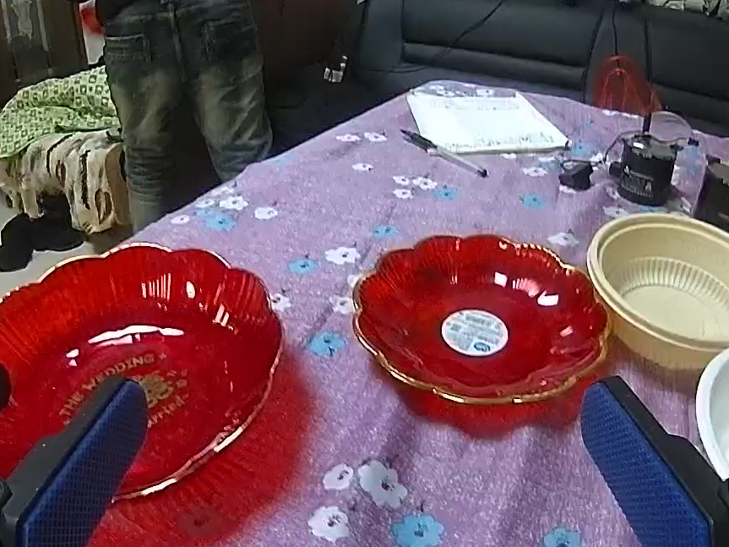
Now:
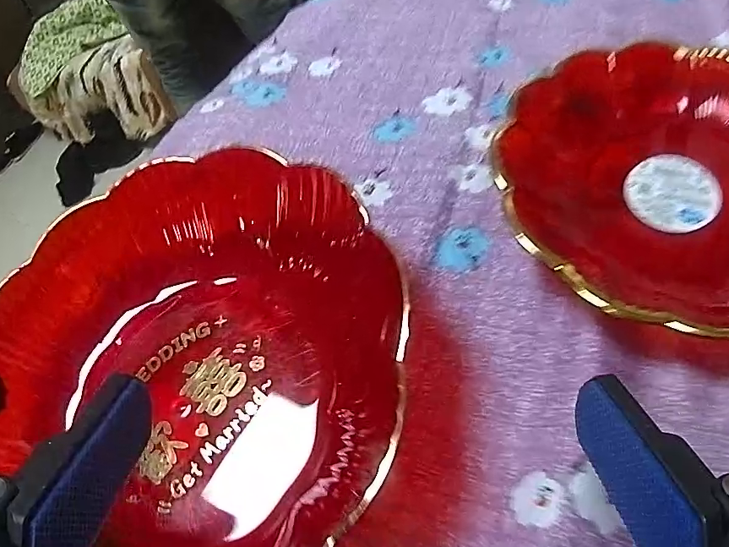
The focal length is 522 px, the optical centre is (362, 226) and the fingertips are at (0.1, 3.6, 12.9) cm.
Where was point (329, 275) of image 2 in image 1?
[242, 337]
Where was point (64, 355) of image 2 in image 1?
[43, 354]
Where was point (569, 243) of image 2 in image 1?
[393, 349]
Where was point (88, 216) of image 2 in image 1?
[84, 265]
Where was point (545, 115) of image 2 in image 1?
[399, 273]
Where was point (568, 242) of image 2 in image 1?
[392, 349]
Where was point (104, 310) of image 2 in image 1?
[79, 332]
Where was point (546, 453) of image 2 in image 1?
[349, 455]
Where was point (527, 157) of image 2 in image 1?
[378, 297]
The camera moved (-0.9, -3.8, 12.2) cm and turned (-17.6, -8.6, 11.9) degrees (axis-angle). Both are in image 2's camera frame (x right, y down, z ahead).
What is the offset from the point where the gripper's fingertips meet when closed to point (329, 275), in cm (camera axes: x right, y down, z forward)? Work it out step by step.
Match in image 1: (242, 337)
Lens distortion: too large to triangulate
Depth by eye ≈ 19.1 cm
Right of the camera = (x - centre x) * depth / focal length = (329 - 362) * 19.1 / 522 = -1.2 cm
Down from the camera = (y - centre y) * depth / focal length = (275 - 226) * 19.1 / 522 = 1.8 cm
Offset = (right, down, depth) - fingertips = (-1.2, 1.8, 19.1) - (0.1, 3.6, 12.9) = (-1.3, -1.8, 6.2) cm
Between the fingers? no
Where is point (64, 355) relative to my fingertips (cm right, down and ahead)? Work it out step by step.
Match in image 1: (43, 354)
Lens distortion: too large to triangulate
Depth by eye ≈ 21.7 cm
Right of the camera ≈ -14.4 cm
Down from the camera ≈ 6.2 cm
Offset = (right, down, depth) - fingertips = (-14.4, 6.2, 21.7) - (0.1, 3.6, 12.9) = (-14.5, 2.6, 8.8) cm
Between the fingers? no
